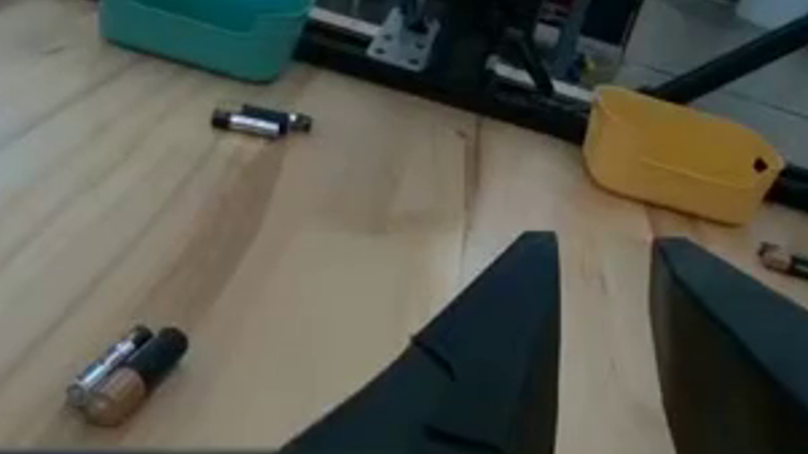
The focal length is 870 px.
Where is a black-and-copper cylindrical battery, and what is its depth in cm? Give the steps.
Position in the image: (124, 390)
Edge pixels: (92, 421), (181, 332)
Apparent span = √((181 - 92)² + (421 - 332)²) = 126 px
Actual span ≈ 4.7 cm
Distance = focal length × actual span / apparent span = 870 × 4.7 / 126 = 32.5 cm
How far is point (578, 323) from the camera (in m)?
0.480
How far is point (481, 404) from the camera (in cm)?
6.4
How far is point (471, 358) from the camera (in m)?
0.071
